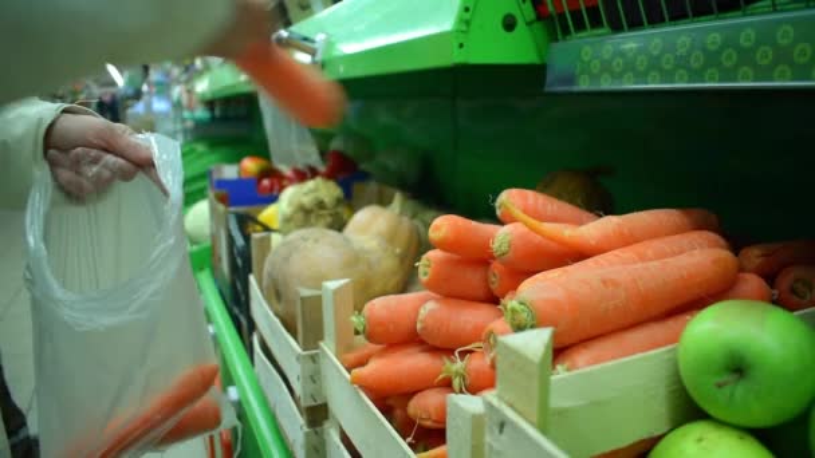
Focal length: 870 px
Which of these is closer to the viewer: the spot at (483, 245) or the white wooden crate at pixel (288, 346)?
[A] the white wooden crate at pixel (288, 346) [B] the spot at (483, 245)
B

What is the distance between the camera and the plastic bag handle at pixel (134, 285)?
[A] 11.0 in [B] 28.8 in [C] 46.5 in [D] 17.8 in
B

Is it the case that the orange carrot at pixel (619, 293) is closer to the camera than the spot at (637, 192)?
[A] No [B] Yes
B

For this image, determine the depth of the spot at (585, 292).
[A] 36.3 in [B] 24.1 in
B

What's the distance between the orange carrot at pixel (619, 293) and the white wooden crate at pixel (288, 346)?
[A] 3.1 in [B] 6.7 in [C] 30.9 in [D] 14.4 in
D

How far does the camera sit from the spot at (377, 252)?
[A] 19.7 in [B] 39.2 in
B

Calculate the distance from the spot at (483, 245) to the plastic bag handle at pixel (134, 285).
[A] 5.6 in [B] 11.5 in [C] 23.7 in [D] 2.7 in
B

